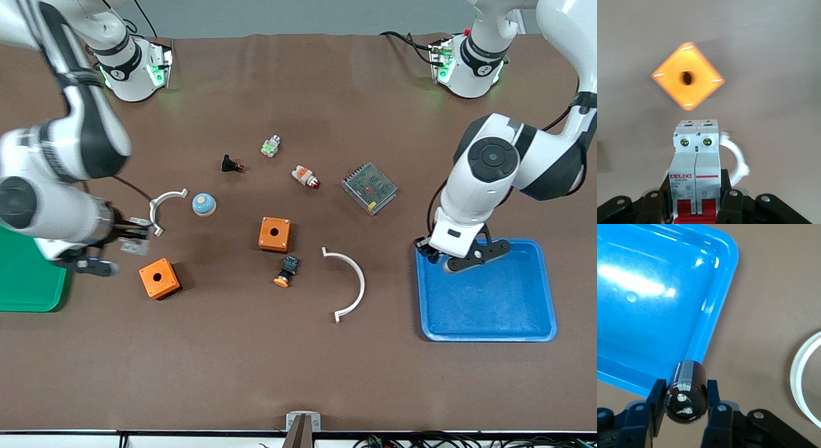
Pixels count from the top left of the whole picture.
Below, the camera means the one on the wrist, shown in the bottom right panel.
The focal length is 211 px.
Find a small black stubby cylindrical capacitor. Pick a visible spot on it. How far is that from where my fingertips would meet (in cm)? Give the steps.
Where the fingertips would meet: pixel (685, 399), depth ≈ 16.4 cm
Small black stubby cylindrical capacitor: pixel (685, 393), depth ≈ 13.5 cm
Forward = object depth - fingertip depth = 13.5 - 16.4 = -2.9 cm
Right of the fingertips ≈ 0.2 cm
Down from the fingertips ≈ -1.5 cm
Straight-line distance = √(forward² + right² + down²) = √((-2.9)² + 0.2² + (-1.5)²) = 3.3 cm
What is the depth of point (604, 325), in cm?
33.8
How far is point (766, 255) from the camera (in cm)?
32.8
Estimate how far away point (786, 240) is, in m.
0.327
